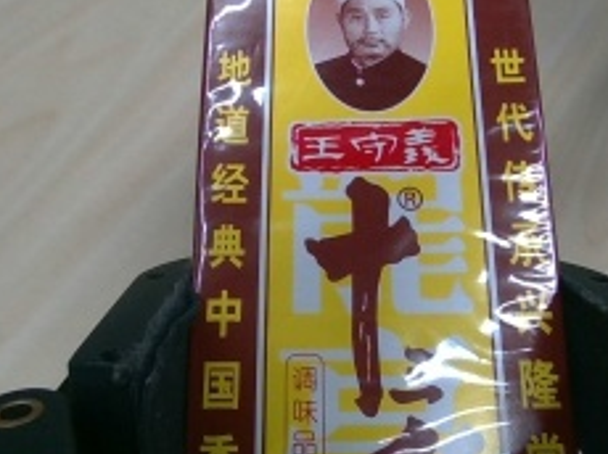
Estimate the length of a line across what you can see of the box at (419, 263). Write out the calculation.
Actual size ≈ 5.1 cm
Opposite edges: (196, 263), (556, 263)
Size in pixels = 556 - 196 = 360 px
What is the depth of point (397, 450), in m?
0.075
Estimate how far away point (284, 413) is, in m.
0.076
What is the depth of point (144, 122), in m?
0.198
